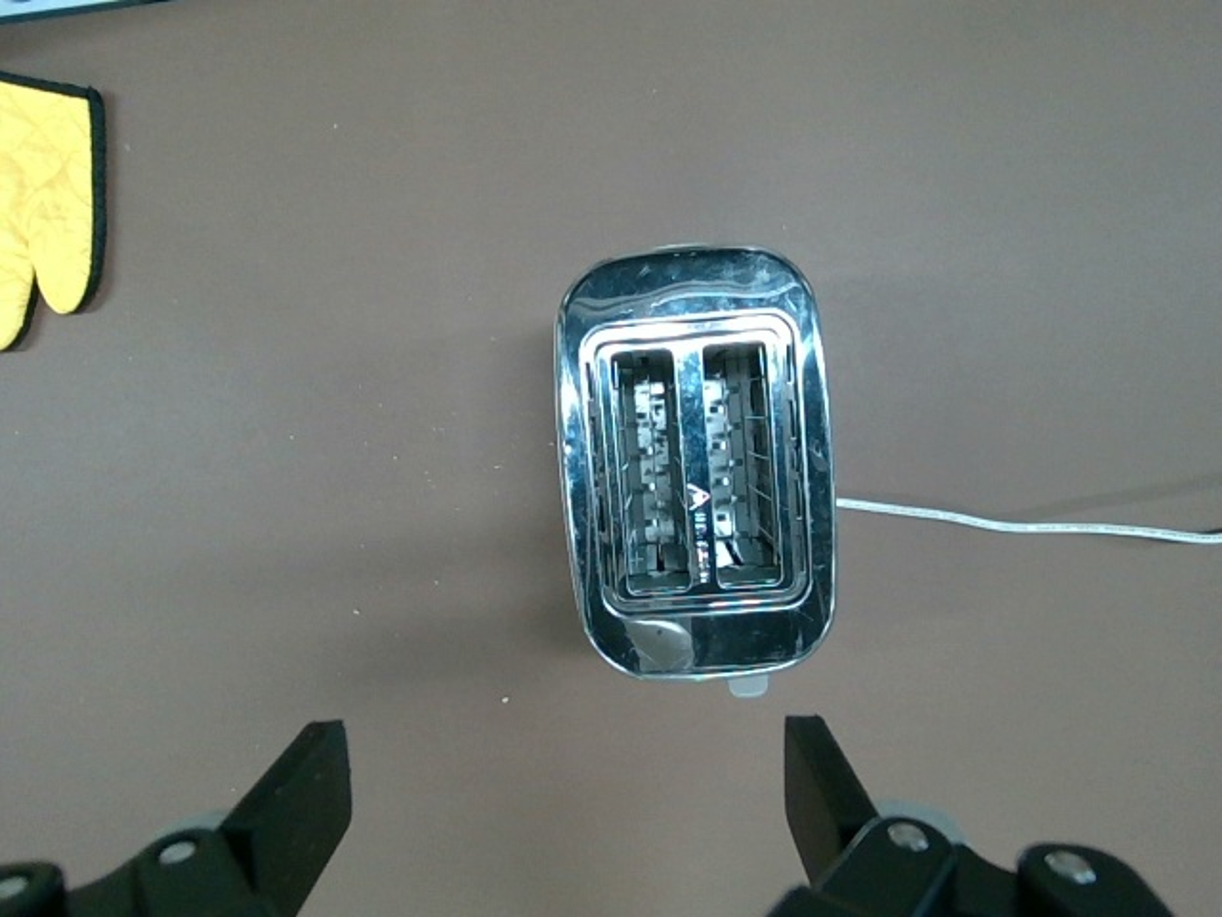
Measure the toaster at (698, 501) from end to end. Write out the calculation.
True span ≈ 24.1 cm
Opposite edges: (681, 249), (710, 676)
Span in the image = √((710 − 681)² + (676 − 249)²) = 428 px
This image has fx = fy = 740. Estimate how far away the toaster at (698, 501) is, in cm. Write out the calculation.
Depth = focal length × true span ÷ span in the image = 740 × 24.1 ÷ 428 = 41.7 cm
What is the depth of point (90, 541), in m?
0.623
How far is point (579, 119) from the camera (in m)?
0.583
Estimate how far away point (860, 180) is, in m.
0.575
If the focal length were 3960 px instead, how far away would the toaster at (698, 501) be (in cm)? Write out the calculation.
Depth = focal length × true span ÷ span in the image = 3960 × 24.1 ÷ 428 = 223.0 cm
